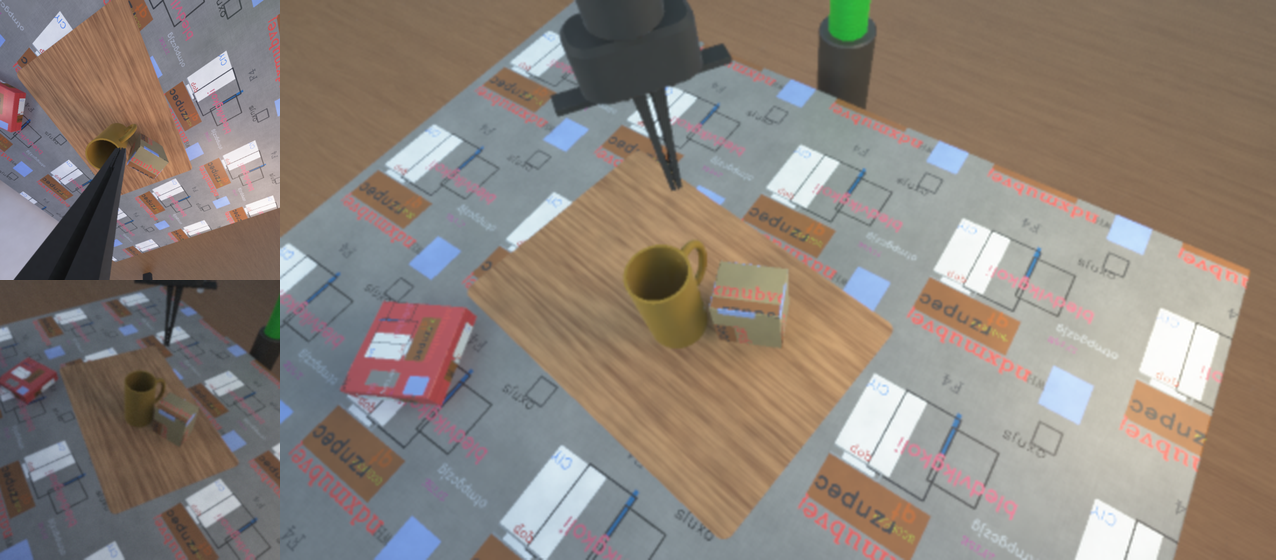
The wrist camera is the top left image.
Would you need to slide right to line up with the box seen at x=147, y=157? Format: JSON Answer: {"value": true}
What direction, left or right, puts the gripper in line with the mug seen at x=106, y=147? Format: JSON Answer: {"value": "left"}
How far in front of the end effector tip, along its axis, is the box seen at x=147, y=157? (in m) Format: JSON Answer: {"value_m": 0.096}
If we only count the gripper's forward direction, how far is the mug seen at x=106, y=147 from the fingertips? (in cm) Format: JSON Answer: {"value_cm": 14.3}
